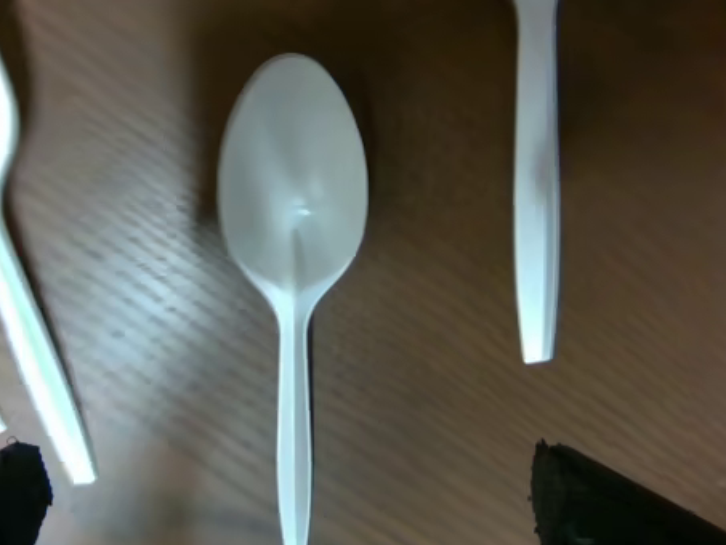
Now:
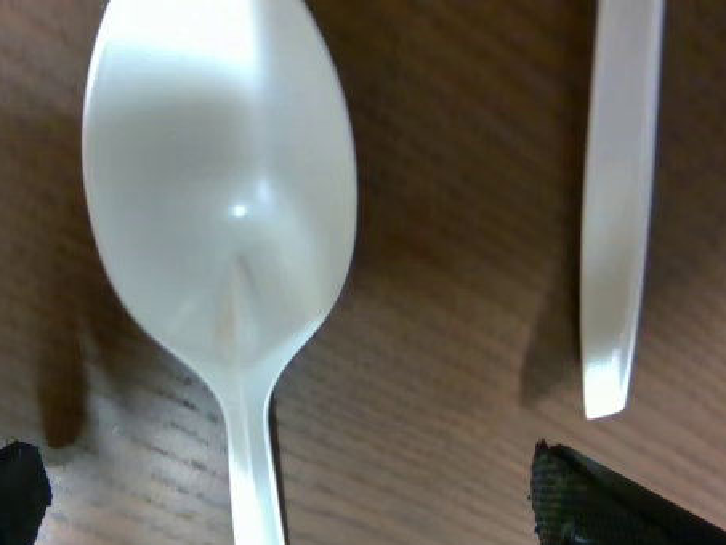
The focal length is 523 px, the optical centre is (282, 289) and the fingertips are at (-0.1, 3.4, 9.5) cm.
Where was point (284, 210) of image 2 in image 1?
[324, 204]
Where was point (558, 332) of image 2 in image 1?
[500, 299]
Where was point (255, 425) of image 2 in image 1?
[298, 344]
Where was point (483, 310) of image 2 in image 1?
[449, 278]
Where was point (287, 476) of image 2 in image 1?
[316, 383]
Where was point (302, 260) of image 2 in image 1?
[332, 235]
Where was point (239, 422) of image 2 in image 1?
[289, 340]
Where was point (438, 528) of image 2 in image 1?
[416, 434]
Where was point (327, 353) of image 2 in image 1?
[345, 297]
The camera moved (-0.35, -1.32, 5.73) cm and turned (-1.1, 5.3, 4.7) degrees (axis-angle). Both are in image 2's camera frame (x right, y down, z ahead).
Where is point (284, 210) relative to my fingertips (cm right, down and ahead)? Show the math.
Same point in image 1: (324, 204)
Lens distortion: small
With the camera's turn undone = (324, 204) rotated by (1.1, -5.3, -4.7) degrees = (268, 193)
Parallax in y = 193 − 210 = -17 px
Pixels from centre = 193 − 289 = -96 px
Depth = (focal length × move down − pixels from centre × move ahead) / parallax = (523 × (-1.32) − (-96) × 5.73) / (-17) = (-690.36 − (-550.08)) / (-17) = -140.28 / (-17) = 8.3 cm
Right of the camera = (x − centre x) × depth / focal length = (284 − 282) × 8.3 / 523 = 0.0 cm
Down from the camera = (y − centre y) × depth / focal length = (210 − 289) × 8.3 / 523 = -1.3 cm
Offset = (right, down, depth) − fingertips = (0.0, -1.3, 8.3) − (-0.1, 3.4, 9.5) = (0.1, -4.7, -1.2) cm
Between the fingers? no
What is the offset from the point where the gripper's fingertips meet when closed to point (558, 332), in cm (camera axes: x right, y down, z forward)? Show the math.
Same point in image 1: (500, 299)
Lens distortion: small
With the camera's turn undone = (500, 299) rotated by (1.1, -5.3, -4.7) degrees = (445, 273)
Parallax in x = 445 − 558 = -113 px
Pixels from centre = 445 − 282 = 163 px
Depth = (focal length × move right − pixels from centre × move ahead) / parallax = (523 × (-0.35) − 163 × 5.73) / (-113) = (-183.05 − 933.99) / (-113) = -1117.04 / (-113) = 9.9 cm
Right of the camera = (x − centre x) × depth / focal length = (558 − 282) × 9.9 / 523 = 5.2 cm
Down from the camera = (y − centre y) × depth / focal length = (332 − 289) × 9.9 / 523 = 0.8 cm
Offset = (right, down, depth) − fingertips = (5.2, 0.8, 9.9) − (-0.1, 3.4, 9.5) = (5.3, -2.6, 0.4) cm
Between the fingers? no
